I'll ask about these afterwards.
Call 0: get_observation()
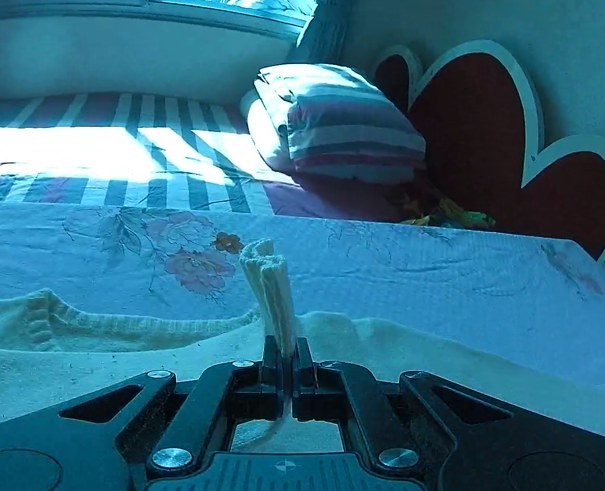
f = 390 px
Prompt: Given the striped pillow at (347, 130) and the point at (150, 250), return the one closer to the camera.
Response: point at (150, 250)

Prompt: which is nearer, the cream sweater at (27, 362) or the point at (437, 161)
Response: cream sweater at (27, 362)

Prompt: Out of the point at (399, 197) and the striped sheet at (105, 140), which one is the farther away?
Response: point at (399, 197)

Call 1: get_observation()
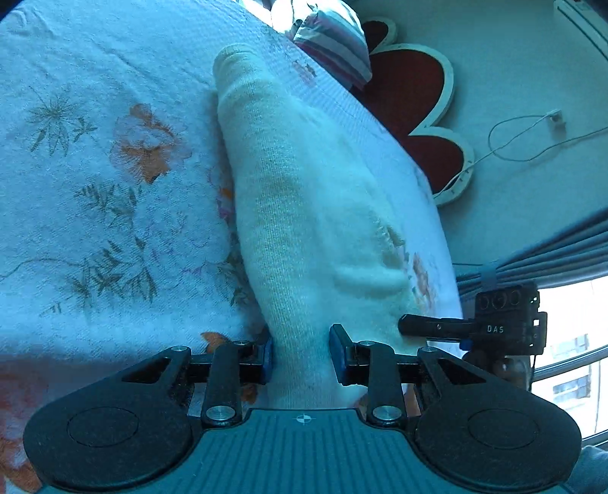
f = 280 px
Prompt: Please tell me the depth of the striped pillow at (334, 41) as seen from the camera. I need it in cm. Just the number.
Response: 97.5

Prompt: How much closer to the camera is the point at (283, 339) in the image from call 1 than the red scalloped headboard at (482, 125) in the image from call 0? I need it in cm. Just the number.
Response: 105.5

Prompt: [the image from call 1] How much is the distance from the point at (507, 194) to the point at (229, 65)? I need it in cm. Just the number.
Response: 129.4

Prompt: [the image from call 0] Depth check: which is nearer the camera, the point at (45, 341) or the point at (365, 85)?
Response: point at (45, 341)

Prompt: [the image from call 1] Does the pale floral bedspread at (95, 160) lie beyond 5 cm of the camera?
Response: yes

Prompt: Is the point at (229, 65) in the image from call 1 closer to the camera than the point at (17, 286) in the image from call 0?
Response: yes

